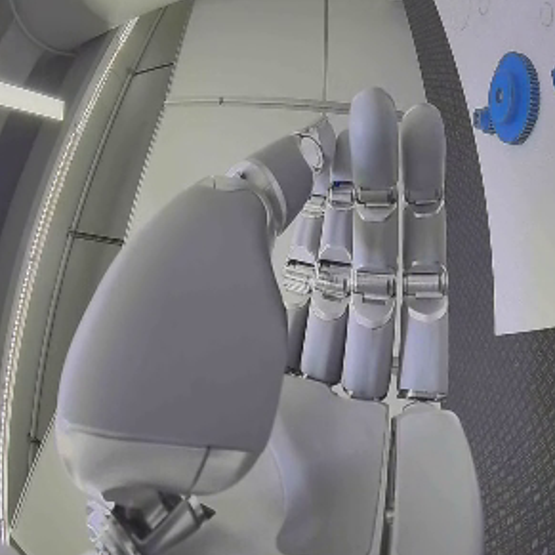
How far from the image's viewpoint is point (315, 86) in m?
1.238

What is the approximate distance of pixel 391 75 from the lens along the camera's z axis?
1.186m

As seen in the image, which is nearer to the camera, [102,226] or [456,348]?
[456,348]

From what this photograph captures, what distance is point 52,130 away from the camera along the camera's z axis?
1.133 meters

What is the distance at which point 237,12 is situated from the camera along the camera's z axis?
1333 millimetres

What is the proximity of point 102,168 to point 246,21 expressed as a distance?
55.60 inches

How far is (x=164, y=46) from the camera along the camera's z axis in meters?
1.703

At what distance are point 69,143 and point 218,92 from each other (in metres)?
0.991

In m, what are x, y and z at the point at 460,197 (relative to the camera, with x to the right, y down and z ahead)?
(0.245, -0.075, 0.294)

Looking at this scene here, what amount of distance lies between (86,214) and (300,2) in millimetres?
2005

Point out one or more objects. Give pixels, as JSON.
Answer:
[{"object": "gear", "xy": [515, 98]}]

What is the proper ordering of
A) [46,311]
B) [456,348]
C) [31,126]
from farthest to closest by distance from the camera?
[46,311] > [31,126] > [456,348]

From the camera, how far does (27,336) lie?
1292 mm

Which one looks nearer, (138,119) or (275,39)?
(275,39)

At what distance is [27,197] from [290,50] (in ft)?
5.664

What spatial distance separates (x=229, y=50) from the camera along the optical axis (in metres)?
1.315

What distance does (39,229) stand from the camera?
1124 millimetres

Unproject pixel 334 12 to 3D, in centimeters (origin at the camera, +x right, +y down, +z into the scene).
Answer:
(39.3, -129.2, 124.8)
